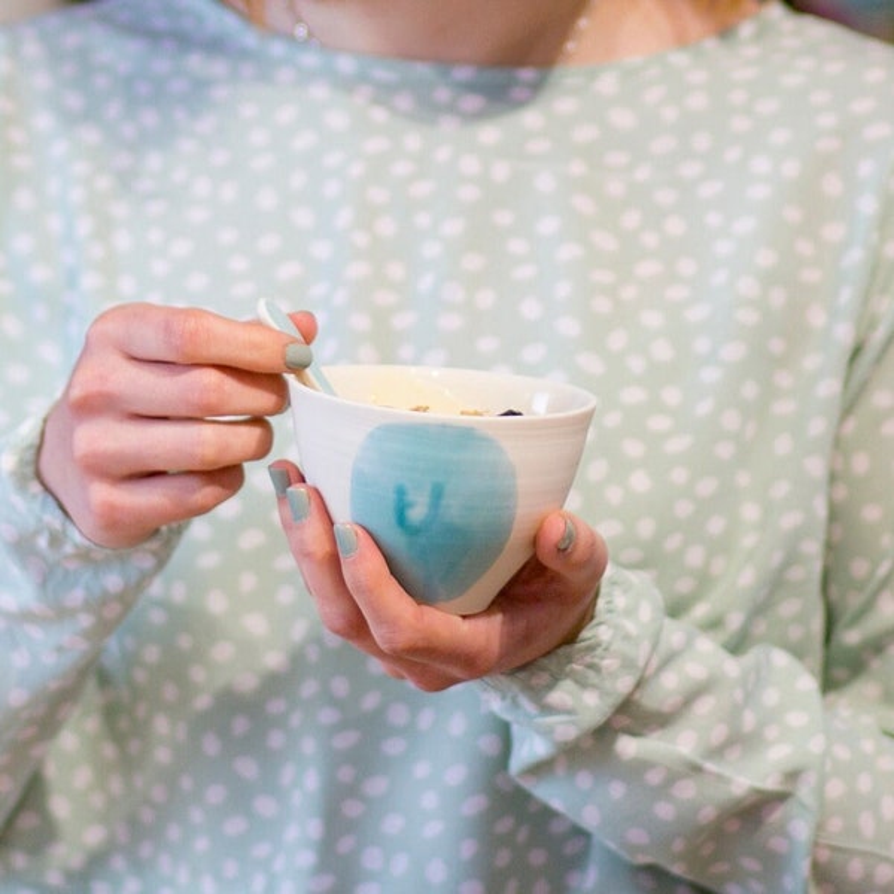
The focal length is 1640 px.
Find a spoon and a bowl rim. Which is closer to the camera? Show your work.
Spoon: pixel (291, 330), depth ≈ 63.7 cm
Bowl rim: pixel (446, 414), depth ≈ 57.4 cm
Depths: 57.4 < 63.7
Closer to the camera: bowl rim
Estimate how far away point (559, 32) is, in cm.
89.5
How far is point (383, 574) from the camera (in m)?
0.589
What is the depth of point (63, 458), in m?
0.680
